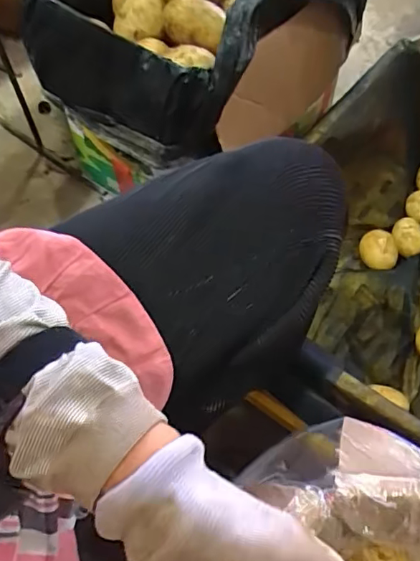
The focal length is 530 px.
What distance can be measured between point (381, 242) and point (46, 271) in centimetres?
59.1

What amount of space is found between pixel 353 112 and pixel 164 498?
26.54 inches

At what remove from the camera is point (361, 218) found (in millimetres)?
903

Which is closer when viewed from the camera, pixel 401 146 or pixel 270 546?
pixel 270 546

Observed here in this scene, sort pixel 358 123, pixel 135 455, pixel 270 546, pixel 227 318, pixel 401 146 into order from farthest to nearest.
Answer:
pixel 401 146 > pixel 358 123 > pixel 227 318 > pixel 135 455 > pixel 270 546

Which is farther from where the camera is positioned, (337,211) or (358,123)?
(358,123)

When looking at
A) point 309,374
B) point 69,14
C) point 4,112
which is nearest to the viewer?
point 309,374

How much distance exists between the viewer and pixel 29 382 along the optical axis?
285 millimetres

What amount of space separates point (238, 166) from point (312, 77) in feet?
1.430

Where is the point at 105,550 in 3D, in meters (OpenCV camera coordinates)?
(-0.118, 0.304, 0.601)

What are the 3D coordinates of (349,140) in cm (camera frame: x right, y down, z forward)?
(20.4, -20.3, 76.1)

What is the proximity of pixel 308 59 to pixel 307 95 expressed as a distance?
0.062 meters

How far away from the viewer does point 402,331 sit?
0.781m

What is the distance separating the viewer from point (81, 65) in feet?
2.285

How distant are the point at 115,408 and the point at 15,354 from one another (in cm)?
6.8

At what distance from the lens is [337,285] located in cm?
83.6

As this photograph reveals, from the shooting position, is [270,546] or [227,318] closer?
[270,546]

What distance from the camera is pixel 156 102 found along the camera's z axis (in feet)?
2.143

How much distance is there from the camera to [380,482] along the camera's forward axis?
36.0 cm

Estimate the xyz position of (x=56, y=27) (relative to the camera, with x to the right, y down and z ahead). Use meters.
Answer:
(-0.196, -0.324, 0.688)

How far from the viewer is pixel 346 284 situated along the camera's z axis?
830 mm

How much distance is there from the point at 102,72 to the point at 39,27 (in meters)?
0.113

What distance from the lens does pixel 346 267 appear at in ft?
2.814
